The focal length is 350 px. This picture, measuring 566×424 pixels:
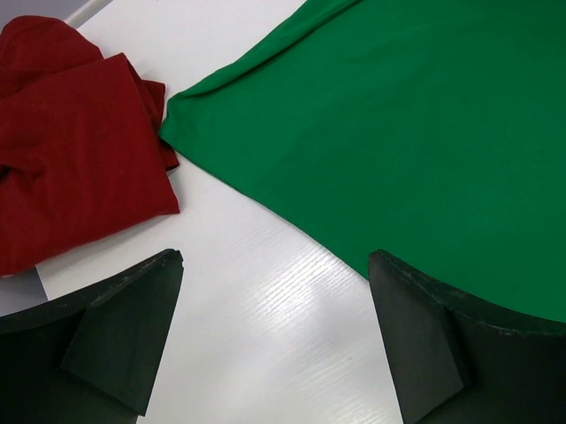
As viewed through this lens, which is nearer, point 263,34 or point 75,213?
point 75,213

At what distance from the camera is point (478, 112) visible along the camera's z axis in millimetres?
326

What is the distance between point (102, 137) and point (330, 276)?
10.67 inches

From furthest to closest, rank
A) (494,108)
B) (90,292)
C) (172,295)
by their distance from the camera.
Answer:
(494,108), (172,295), (90,292)

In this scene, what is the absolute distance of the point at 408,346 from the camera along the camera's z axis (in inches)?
3.98

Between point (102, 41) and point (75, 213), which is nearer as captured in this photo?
point (75, 213)

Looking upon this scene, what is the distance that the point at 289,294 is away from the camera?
1.099 ft

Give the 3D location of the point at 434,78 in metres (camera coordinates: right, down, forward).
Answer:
(0.149, -0.138, 0.342)

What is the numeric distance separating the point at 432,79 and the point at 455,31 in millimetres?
58

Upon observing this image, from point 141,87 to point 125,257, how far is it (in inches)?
7.55

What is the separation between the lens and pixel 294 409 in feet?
1.027

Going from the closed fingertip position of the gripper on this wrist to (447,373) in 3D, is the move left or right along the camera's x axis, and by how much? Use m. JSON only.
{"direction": "right", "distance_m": 0.042}

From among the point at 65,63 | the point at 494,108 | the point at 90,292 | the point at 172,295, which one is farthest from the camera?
the point at 65,63

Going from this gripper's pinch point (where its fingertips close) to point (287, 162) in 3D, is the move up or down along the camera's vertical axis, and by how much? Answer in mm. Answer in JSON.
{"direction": "up", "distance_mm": 73}

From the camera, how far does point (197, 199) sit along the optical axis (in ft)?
1.240

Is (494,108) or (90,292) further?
(494,108)

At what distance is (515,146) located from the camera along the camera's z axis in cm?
31.2

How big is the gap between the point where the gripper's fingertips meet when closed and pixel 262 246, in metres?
0.203

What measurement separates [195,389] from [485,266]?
0.968ft

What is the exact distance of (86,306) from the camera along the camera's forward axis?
3.29 inches

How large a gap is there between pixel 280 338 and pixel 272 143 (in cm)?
19.8

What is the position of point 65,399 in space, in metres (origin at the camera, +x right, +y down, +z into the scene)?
(-0.048, 0.040, 0.074)

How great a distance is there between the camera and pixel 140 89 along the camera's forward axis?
1.247ft

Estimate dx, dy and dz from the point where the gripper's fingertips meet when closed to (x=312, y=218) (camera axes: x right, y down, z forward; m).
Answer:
(0.033, -0.015, 0.193)

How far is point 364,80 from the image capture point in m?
0.358

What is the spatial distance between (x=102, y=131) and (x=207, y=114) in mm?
111

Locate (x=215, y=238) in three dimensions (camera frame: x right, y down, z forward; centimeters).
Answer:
(-7.4, 2.2, 36.5)
